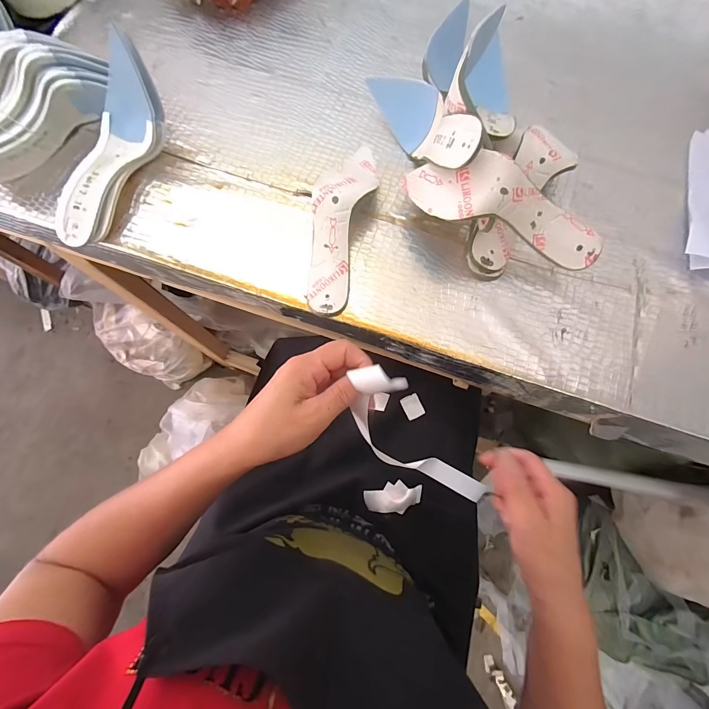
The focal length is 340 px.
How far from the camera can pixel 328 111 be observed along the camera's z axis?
1.552ft

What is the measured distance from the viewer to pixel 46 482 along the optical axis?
3.422ft

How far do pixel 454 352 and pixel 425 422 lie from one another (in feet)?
0.465

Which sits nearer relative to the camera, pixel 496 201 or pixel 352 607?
pixel 352 607

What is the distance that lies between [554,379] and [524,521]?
0.154 m

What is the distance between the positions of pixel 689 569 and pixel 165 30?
1263mm

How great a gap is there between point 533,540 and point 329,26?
2.375 ft

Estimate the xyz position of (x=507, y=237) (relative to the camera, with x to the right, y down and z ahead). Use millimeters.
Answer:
(178, -136, 394)

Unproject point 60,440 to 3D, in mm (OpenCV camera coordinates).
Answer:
(-923, 271, 1060)

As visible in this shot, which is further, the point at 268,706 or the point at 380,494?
the point at 380,494

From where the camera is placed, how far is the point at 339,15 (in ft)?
1.717

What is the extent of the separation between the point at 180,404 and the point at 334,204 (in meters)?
0.804

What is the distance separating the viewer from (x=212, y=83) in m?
0.480

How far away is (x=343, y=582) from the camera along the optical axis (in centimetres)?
29.1

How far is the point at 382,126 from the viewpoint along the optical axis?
1.518 feet

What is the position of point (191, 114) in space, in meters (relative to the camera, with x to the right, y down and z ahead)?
(-0.224, -0.330, 0.465)

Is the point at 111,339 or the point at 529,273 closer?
the point at 529,273

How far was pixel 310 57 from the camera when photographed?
1.641 feet

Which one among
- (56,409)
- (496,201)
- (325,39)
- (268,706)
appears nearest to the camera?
(268,706)

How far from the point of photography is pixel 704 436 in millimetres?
354

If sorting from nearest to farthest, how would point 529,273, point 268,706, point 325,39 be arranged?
point 268,706 → point 529,273 → point 325,39

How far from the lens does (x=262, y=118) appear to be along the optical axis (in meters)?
0.464

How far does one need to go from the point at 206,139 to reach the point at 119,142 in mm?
105
